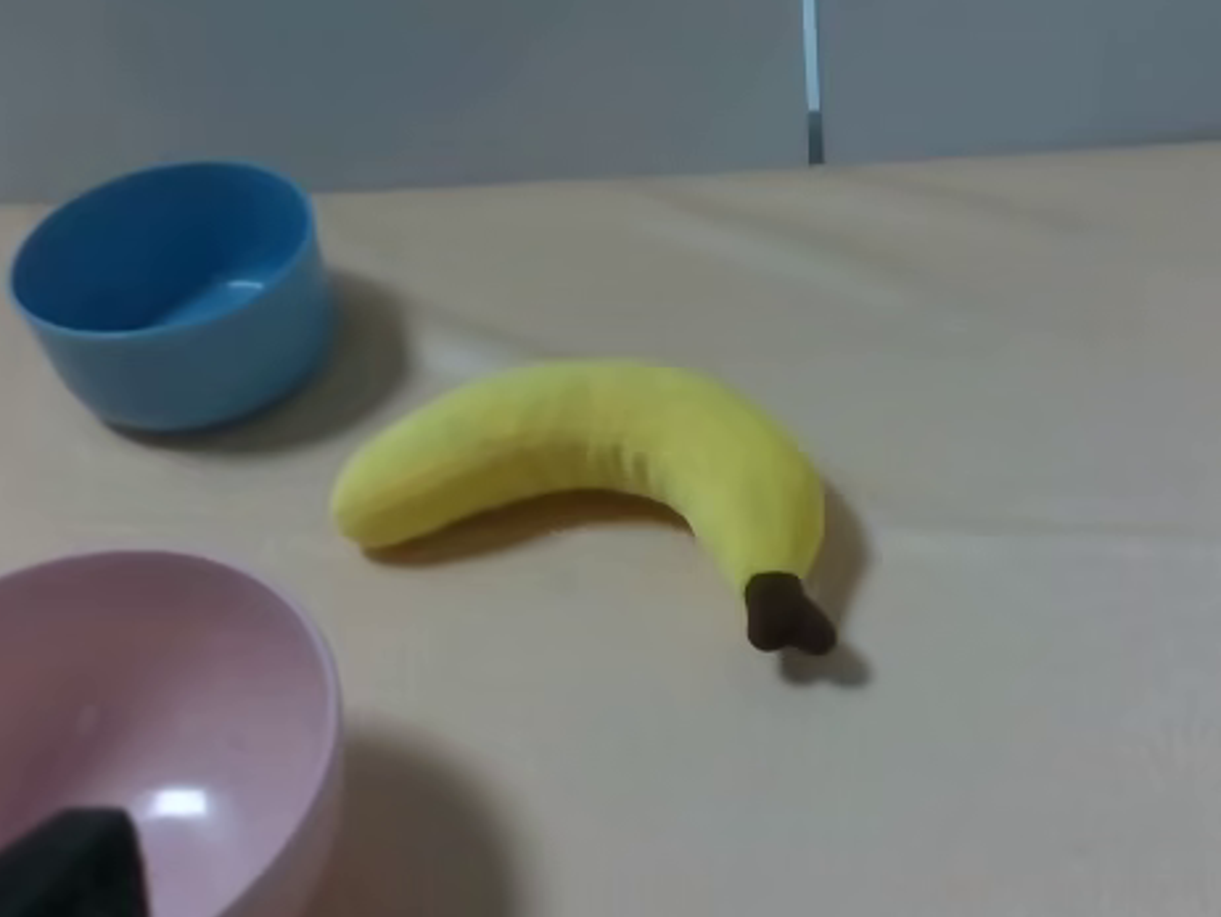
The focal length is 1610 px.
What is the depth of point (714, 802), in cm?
47.3
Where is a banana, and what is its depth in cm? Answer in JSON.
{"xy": [664, 434], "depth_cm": 52.7}
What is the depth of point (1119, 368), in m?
0.593
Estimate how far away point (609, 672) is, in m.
0.511
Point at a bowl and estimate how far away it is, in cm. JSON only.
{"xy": [170, 289], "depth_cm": 65.1}
